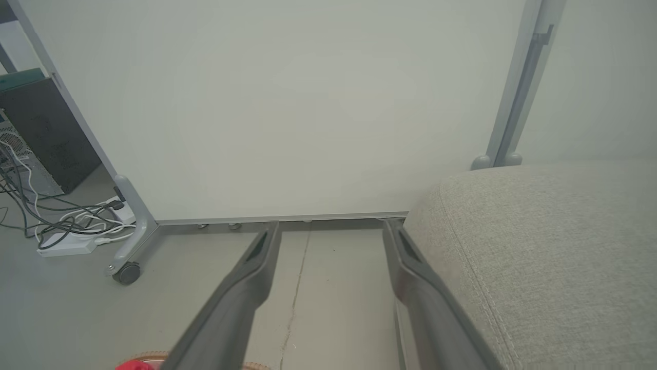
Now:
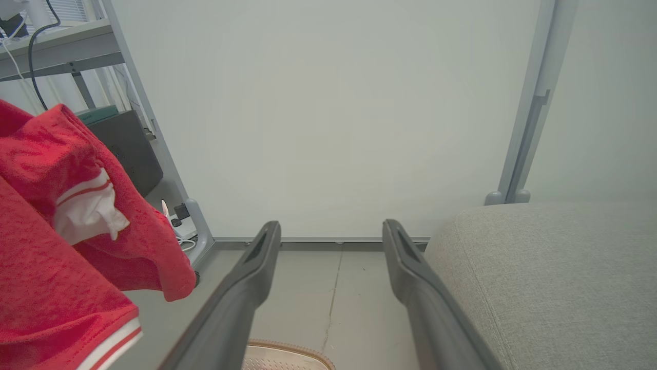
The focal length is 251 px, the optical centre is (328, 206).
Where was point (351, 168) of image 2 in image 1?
[313, 131]
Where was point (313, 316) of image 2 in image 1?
[273, 309]
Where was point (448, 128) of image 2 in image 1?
[430, 76]
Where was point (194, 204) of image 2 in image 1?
[125, 182]
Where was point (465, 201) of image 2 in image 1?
[448, 168]
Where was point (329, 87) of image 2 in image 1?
[276, 18]
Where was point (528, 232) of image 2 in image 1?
[540, 201]
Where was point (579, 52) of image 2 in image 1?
out of view
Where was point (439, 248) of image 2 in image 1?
[420, 227]
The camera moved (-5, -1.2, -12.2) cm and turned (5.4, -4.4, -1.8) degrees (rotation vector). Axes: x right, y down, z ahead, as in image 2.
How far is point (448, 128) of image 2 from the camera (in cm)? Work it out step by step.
Match in image 1: (430, 76)
Lens distortion: small
Without the rotation = (430, 76) rotated by (-5.4, 4.4, 1.8) degrees = (452, 104)
Disparity in y = 104 − 128 = -24 px
Pixels from centre = 104 − 206 = -102 px
Depth = (focal length × move down − pixels from centre × move ahead) / disparity = (251 × (-1.2) − (-102) × (-12.2)) / (-24) = (-301.2 − 1244.4) / (-24) = -1545.6 / (-24) = 64.4 cm
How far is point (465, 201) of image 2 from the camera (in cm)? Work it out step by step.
Match in image 1: (448, 168)
Lens distortion: small
Without the rotation = (448, 168) rotated by (-5.4, 4.4, 1.8) degrees = (472, 195)
Disparity in x = 472 − 465 = 7 px, too small to triangulate
Estimated depth ≈ 73.3 cm
